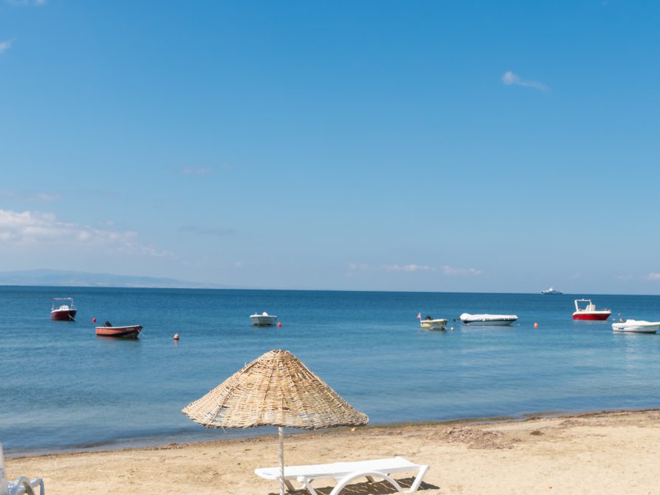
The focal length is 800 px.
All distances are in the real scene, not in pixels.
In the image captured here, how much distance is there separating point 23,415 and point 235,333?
139 ft

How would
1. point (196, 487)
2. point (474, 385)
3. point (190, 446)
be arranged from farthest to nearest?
point (474, 385) > point (190, 446) > point (196, 487)

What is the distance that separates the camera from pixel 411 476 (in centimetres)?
1177

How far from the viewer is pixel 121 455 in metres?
16.0

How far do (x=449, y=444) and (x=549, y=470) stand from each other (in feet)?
10.9

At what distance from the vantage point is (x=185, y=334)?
61653 millimetres

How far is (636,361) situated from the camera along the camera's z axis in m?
38.7

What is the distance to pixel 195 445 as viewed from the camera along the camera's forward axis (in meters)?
17.2

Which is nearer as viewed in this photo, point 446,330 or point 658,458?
point 658,458

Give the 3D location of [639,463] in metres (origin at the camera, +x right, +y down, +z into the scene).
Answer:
(5.13, 3.57, 12.79)

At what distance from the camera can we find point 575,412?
21.7m

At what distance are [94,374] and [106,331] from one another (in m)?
20.6

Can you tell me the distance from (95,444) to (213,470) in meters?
6.20

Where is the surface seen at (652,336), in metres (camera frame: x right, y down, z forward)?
(24.69, 6.84, 58.70)

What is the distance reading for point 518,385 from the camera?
93.1 ft

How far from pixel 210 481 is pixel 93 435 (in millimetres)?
8225

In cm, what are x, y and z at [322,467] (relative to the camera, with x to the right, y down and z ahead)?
(-7, 302, 1116)

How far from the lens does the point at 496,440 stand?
15.9 metres

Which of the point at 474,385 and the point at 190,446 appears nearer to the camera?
the point at 190,446

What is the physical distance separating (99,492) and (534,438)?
8.52 meters

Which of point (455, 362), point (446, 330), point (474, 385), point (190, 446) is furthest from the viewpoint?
point (446, 330)

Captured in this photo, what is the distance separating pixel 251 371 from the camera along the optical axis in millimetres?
7968

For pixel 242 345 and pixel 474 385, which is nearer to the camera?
pixel 474 385
